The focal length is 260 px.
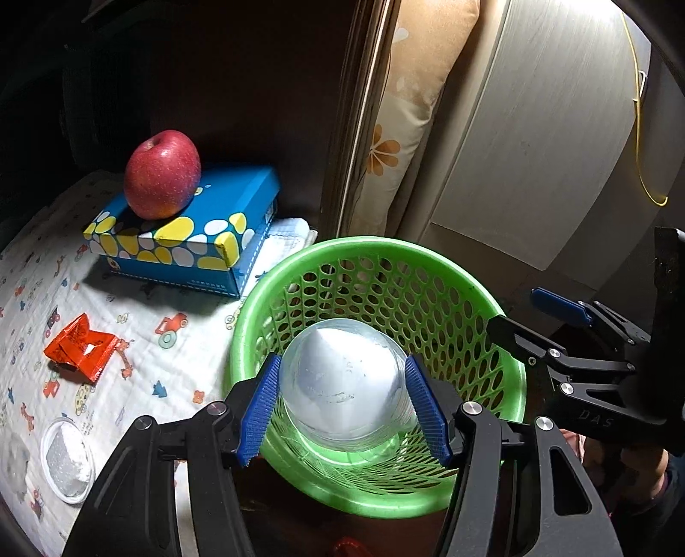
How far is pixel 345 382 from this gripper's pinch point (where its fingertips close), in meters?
0.030

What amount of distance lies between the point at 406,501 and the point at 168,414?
0.207 meters

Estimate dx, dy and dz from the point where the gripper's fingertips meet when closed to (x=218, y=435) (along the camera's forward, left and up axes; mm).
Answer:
(-66, 37, -9)

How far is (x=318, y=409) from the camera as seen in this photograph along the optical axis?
100mm

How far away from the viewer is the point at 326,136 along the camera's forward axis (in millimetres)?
265

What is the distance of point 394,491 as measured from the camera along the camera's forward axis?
6.24 inches

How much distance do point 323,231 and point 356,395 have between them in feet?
1.027

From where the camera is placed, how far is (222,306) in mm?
260

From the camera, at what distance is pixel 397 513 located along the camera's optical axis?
0.122 m

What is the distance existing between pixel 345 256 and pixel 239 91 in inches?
9.50

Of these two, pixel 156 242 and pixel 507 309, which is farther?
pixel 507 309

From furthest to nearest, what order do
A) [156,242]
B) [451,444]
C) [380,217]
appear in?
1. [380,217]
2. [156,242]
3. [451,444]

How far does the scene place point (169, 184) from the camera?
18.6 cm

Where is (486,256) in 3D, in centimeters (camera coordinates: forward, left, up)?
(59.1, -36.7, 8.7)

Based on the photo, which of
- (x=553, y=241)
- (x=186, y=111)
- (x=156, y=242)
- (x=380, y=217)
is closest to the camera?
(x=156, y=242)

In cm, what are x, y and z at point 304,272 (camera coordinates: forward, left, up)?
(26.0, 3.7, 1.9)

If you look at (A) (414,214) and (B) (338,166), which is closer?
(B) (338,166)

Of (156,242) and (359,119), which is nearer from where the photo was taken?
(156,242)

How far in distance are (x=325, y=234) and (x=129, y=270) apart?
0.286 meters

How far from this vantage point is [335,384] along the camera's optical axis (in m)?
0.100

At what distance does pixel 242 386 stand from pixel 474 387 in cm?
26.4

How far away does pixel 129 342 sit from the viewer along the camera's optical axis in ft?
0.706

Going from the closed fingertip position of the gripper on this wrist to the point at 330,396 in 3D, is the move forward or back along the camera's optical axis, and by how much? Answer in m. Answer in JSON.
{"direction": "back", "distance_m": 0.031}

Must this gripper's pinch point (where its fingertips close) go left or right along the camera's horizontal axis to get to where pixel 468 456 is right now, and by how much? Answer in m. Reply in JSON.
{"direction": "right", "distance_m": 0.034}

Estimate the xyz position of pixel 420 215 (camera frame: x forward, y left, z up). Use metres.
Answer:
(0.643, -0.204, 0.197)

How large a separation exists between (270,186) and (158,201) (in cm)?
13.3

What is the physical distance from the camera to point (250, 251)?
275 mm
